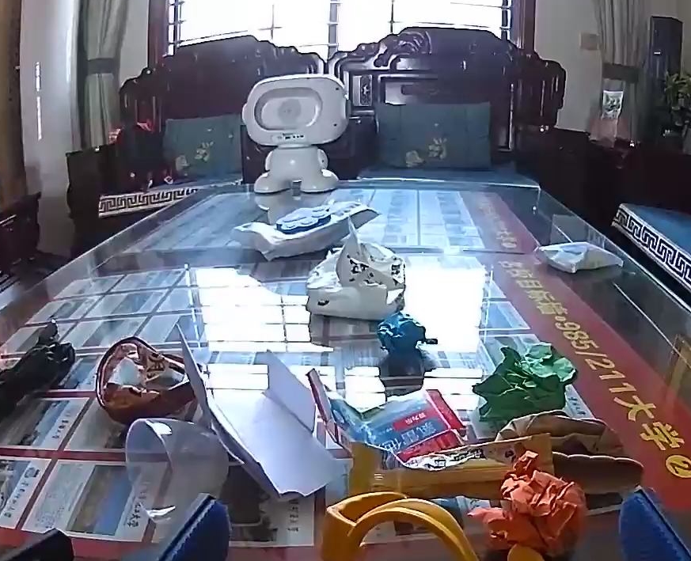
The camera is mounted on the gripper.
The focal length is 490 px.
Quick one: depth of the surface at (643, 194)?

4.9 feet

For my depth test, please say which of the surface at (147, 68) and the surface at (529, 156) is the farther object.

The surface at (147, 68)

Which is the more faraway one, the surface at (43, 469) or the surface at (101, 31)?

The surface at (101, 31)

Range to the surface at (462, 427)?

1.0 feet

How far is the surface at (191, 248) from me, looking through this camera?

2.6 feet

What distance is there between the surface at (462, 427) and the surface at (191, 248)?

2.0 feet

